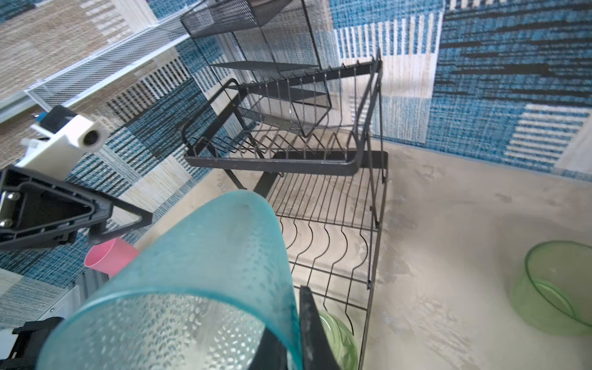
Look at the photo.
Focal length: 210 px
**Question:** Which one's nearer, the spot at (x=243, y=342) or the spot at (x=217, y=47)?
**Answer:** The spot at (x=243, y=342).

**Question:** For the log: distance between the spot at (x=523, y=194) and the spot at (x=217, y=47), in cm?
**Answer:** 87.8cm.

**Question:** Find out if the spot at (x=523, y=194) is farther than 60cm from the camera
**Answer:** No.

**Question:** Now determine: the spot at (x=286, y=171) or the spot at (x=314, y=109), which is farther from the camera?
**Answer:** The spot at (x=314, y=109).

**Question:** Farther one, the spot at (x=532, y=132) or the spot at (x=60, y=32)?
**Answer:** The spot at (x=60, y=32).

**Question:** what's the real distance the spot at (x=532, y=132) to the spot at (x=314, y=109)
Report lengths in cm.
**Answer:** 44.7cm.

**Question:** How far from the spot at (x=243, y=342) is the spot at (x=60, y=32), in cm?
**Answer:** 73.7cm.

